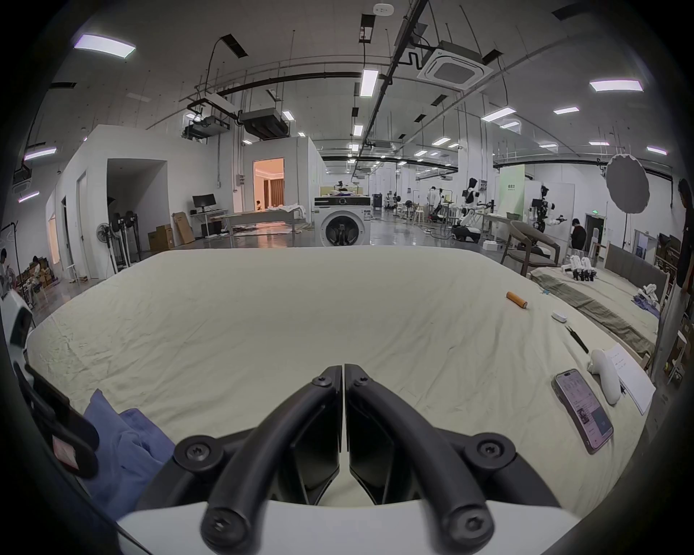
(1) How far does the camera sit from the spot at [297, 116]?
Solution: 6.57 m
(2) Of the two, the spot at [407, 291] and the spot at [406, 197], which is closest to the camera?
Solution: the spot at [407, 291]
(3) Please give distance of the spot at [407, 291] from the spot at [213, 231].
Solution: 6.41 m
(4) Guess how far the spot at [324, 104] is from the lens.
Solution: 6.19 m
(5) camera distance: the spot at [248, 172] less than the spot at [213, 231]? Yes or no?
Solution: no
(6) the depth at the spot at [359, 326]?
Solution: 0.39 m
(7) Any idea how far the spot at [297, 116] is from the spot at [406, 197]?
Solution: 5.65 m
